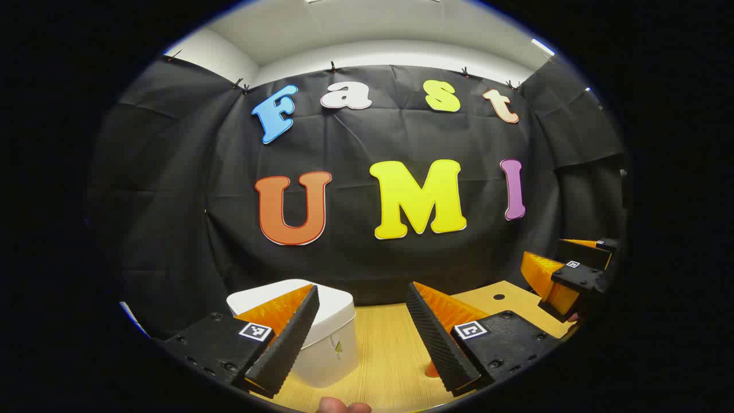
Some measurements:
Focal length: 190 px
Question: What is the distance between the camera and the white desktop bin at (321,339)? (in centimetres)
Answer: 20.9 centimetres

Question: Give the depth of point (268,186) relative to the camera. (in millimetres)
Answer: 615 millimetres

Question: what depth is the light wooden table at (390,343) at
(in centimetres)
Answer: 41.2 centimetres

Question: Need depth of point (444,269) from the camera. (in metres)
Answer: 0.611 metres

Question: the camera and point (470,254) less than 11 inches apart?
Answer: No

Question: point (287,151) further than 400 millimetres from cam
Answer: Yes

